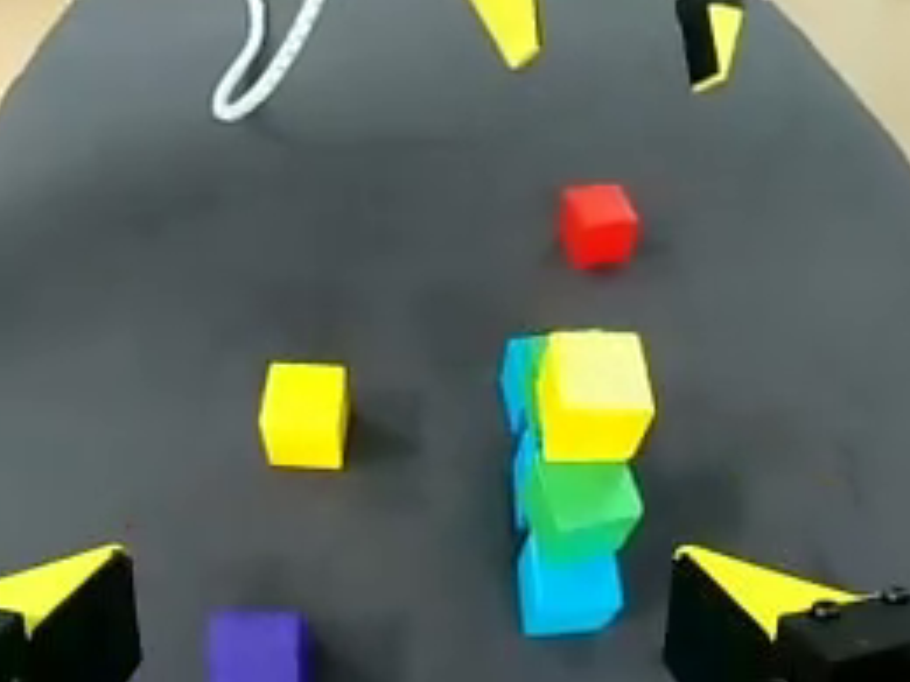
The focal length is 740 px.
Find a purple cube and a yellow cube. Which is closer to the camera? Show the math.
Purple cube: pixel (253, 659), depth ≈ 21.0 cm
Yellow cube: pixel (309, 396), depth ≈ 28.0 cm
Comparison: 21.0 < 28.0
Closer to the camera: purple cube
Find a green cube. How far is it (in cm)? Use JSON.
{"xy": [582, 508], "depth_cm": 22.0}
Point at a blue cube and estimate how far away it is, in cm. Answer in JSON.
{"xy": [572, 596], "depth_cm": 23.2}
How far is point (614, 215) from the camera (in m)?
0.36
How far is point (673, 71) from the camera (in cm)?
52.1
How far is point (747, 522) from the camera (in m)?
0.28
